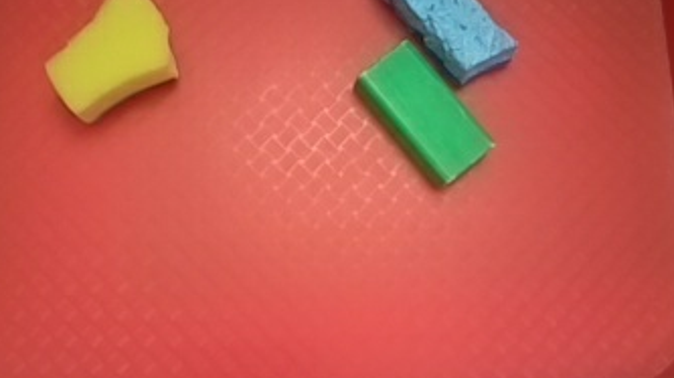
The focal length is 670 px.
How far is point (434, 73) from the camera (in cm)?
29.7
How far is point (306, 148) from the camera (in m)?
0.303
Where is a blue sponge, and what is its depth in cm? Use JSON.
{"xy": [442, 9], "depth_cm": 29.7}
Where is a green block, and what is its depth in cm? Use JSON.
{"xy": [426, 112], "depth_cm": 29.5}
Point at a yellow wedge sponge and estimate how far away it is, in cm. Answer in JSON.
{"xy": [110, 55], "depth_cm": 28.7}
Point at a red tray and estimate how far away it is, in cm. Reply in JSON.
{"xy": [272, 316], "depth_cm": 29.4}
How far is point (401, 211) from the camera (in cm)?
30.1
